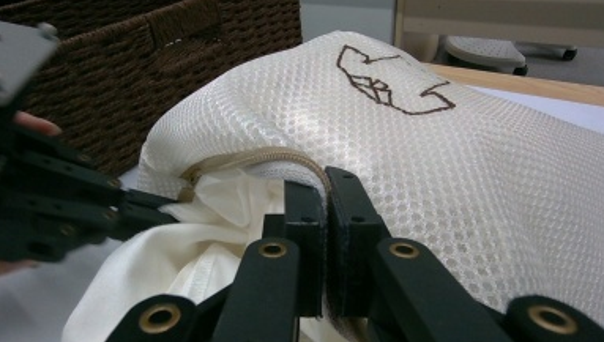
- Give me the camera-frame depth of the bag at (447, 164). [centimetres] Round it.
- Roughly 13cm.
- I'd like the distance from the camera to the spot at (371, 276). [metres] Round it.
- Roughly 0.08m.
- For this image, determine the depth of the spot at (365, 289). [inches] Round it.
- Roughly 3in.
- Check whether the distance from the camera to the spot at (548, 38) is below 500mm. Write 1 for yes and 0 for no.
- 0
